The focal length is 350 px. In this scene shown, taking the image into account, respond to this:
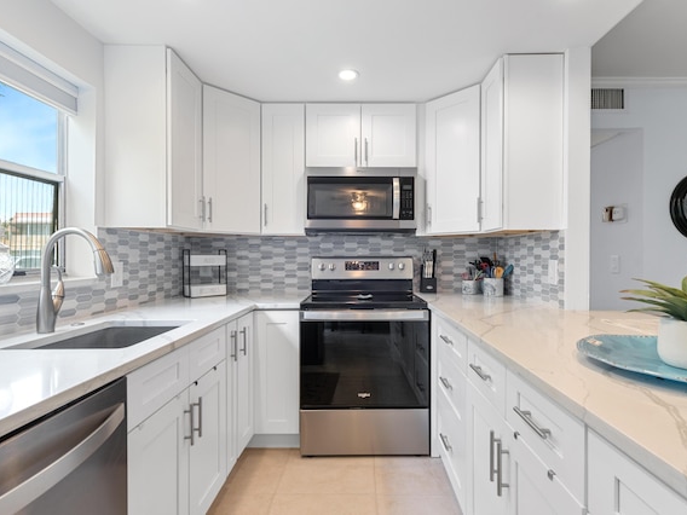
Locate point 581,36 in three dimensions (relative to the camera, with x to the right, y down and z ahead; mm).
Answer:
(1173, -1089, 1705)

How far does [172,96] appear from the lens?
1.87 meters

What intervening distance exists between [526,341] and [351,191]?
149 centimetres

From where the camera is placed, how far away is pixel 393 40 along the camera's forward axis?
1727 mm

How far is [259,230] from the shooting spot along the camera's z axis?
2.41 meters

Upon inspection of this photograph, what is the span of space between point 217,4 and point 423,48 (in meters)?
0.98

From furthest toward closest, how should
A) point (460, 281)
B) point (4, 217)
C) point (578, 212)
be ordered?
point (460, 281)
point (578, 212)
point (4, 217)

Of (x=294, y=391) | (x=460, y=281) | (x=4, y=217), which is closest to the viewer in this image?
(x=4, y=217)

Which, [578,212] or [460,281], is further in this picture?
[460,281]

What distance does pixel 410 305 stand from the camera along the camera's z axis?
2.10 m

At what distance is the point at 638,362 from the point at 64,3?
2.41m

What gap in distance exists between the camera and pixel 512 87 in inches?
73.5

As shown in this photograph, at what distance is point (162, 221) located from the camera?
6.13 feet

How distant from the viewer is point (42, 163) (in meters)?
1.68

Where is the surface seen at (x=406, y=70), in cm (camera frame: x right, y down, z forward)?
(36, -106, 200)

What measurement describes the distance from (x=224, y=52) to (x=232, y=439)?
2.02 m

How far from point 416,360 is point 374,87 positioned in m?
1.68

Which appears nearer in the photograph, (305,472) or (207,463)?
(207,463)

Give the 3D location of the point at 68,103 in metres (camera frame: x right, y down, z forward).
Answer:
(-1.31, -0.74, 1.74)

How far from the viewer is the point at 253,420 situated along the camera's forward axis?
2148 millimetres

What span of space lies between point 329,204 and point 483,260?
1205mm

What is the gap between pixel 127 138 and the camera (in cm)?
186

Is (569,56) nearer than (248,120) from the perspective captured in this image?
Yes
